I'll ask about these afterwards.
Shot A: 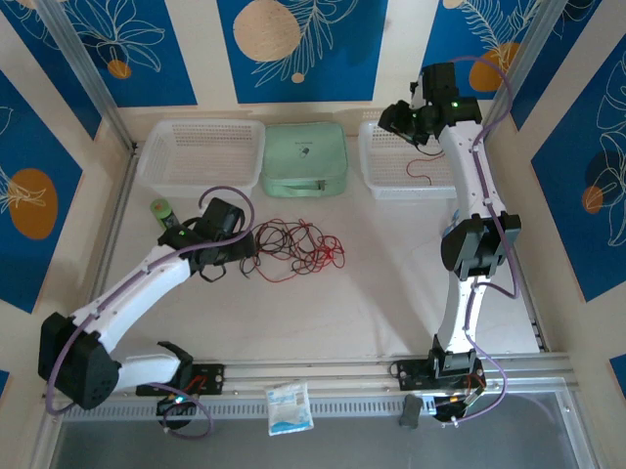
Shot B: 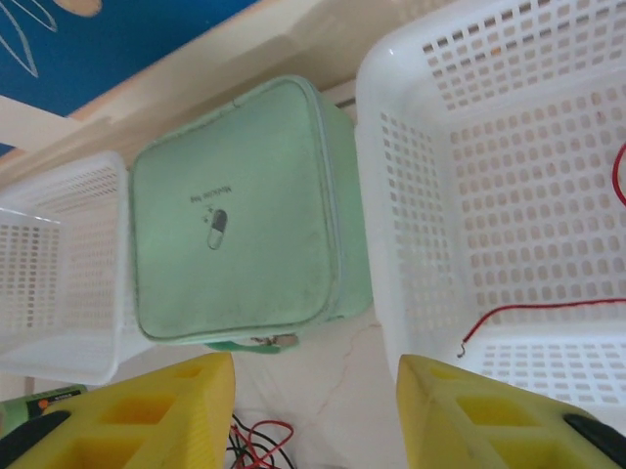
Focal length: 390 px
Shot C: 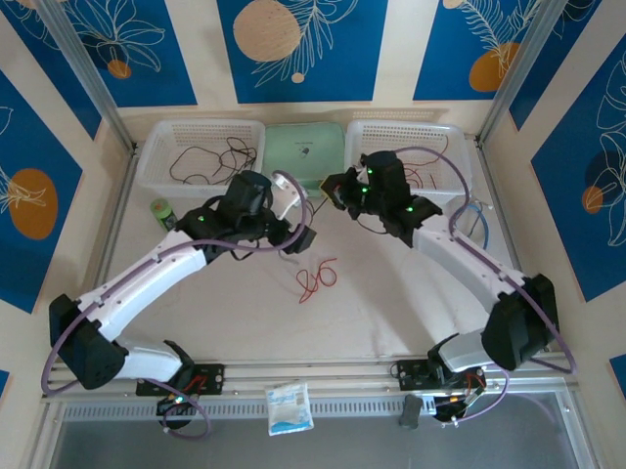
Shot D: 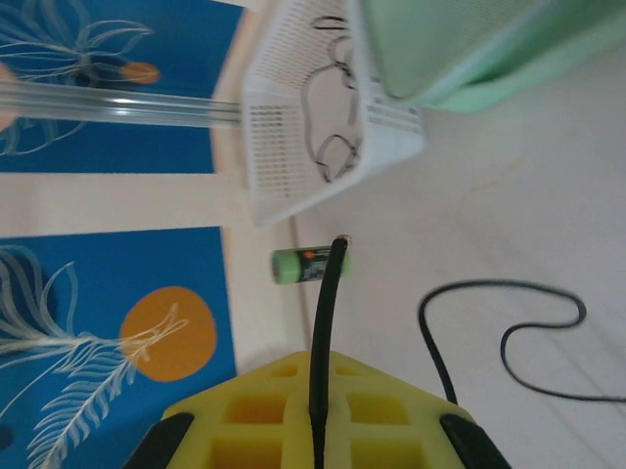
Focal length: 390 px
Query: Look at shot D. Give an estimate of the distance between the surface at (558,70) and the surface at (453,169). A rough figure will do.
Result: Around 14 cm.
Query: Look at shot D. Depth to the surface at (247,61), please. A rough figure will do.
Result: I'd say 66 cm.
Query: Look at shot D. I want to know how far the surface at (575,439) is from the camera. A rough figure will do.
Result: Somewhere near 29 cm.
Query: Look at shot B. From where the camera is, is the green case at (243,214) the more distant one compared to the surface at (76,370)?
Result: nope
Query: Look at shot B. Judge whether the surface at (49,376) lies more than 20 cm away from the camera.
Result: yep
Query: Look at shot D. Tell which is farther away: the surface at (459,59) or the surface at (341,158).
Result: Looks like the surface at (341,158).
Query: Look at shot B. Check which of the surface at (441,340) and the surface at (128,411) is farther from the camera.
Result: I think the surface at (441,340).
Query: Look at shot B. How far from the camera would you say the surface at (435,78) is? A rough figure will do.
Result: Its depth is about 31 cm.
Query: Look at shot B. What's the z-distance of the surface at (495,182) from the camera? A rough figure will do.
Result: Around 32 cm.
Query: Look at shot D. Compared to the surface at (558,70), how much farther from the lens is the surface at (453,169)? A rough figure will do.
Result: Roughly 13 cm.
